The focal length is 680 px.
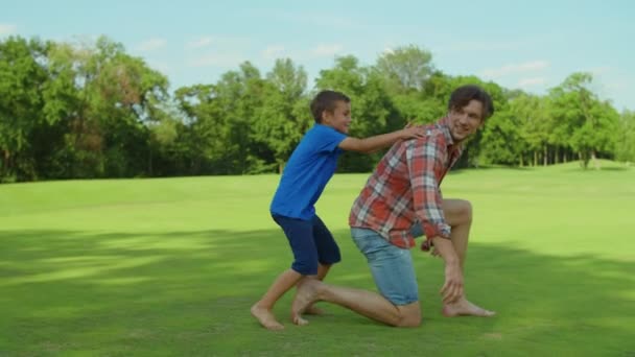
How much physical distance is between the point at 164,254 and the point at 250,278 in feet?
9.60

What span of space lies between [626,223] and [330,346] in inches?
492

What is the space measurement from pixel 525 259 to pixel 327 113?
16.4ft

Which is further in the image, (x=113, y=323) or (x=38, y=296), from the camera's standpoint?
(x=38, y=296)

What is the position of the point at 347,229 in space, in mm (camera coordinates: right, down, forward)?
(640, 1089, 14672)

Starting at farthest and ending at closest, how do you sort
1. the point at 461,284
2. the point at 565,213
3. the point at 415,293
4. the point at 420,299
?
the point at 565,213, the point at 420,299, the point at 415,293, the point at 461,284

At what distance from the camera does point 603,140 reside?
67250mm

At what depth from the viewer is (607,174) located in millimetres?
50781

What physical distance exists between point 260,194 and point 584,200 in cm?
1308

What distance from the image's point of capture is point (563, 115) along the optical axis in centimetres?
6931

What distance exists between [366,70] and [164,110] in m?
22.4

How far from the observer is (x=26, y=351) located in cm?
422

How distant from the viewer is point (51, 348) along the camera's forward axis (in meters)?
4.29

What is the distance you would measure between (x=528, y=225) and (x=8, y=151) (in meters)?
46.7

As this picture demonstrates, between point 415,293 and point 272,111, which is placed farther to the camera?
point 272,111

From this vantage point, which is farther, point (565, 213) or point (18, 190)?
point (18, 190)

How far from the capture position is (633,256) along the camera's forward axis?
9.55 meters

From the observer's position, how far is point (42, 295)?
254 inches

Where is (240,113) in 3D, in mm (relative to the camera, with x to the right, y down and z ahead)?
(-8101, -6888, 72000)

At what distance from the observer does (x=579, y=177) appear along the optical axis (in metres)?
46.4

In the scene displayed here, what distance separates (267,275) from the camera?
26.1ft

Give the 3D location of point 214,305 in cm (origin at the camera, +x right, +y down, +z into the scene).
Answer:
(-88, 108, 583)

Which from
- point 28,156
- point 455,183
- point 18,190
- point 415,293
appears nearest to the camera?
point 415,293
